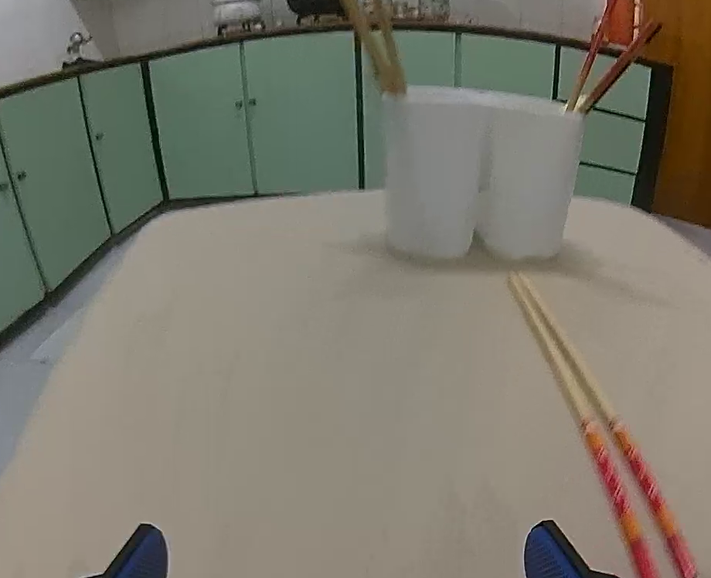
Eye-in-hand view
How long would a straight line from the beige table located at column 269, row 409 to the white twin holder located at column 481, row 174 be?
0.224 m
What's the length of the vector from point column 520, row 315 to point column 514, row 222?
0.093 m
Please identify which of the white twin holder located at column 481, row 174 and the beige table located at column 269, row 409 is nearest the camera.
The beige table
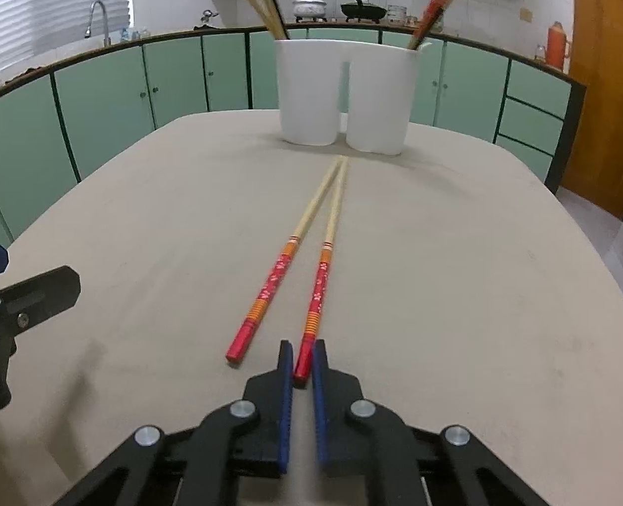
How long would a straight line from the white holder located at column 380, row 99 to the table located at column 474, row 274 be?
0.202 m
What's the length of the vector from point column 153, row 442 to point column 470, row 110?
1.828 m
Please identify which of point column 243, row 336 and the white holder located at column 380, row 99 is nearest the camera.
Point column 243, row 336
